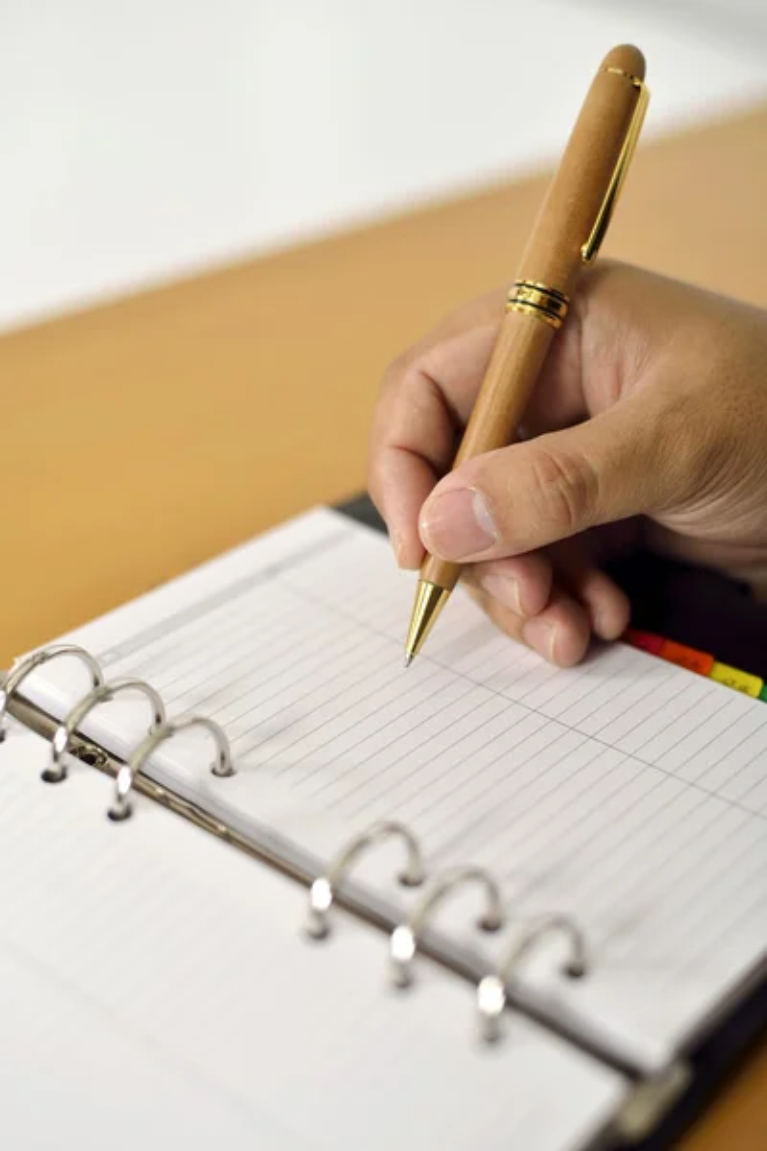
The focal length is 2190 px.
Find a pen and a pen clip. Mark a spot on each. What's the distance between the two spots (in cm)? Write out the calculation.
Pen: pixel (549, 281), depth: about 43.9 cm
Pen clip: pixel (618, 171), depth: about 44.3 cm
Difference across the image: about 2.7 cm
Depth difference = 44.3 - 43.9 = 0.4 cm
Straight-line distance = sqrt(difference across the image^2 + depth difference^2) = sqrt(2.7^2 + 0.4^2) = 2.7 cm
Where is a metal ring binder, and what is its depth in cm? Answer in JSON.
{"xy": [422, 910], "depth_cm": 35.1}
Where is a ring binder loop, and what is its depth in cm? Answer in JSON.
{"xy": [514, 958], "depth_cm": 34.6}
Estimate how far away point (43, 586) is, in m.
0.47
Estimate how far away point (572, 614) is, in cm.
42.9
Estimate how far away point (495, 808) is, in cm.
38.5
